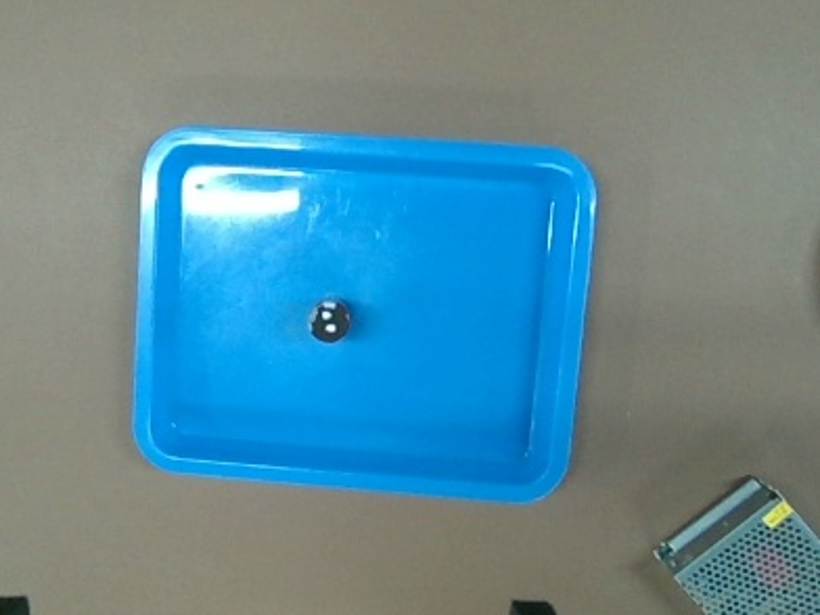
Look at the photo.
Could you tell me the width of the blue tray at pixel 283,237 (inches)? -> Roughly 13.1 in.
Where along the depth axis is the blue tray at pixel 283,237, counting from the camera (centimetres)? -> Roughly 63.2 cm.
